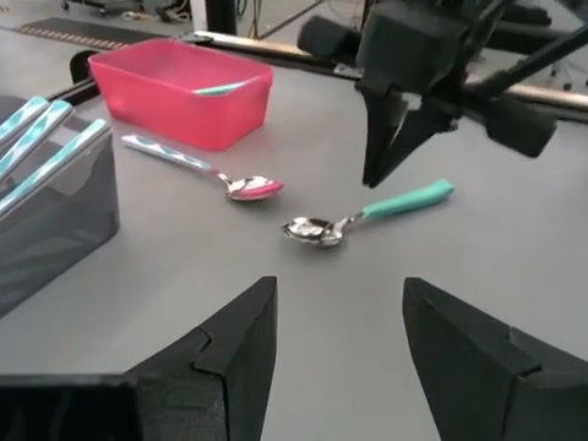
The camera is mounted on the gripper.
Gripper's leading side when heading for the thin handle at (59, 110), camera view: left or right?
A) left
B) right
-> A
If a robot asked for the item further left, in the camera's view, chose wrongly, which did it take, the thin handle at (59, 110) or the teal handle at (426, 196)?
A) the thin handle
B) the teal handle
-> B
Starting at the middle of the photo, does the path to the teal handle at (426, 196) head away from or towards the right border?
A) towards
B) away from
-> A
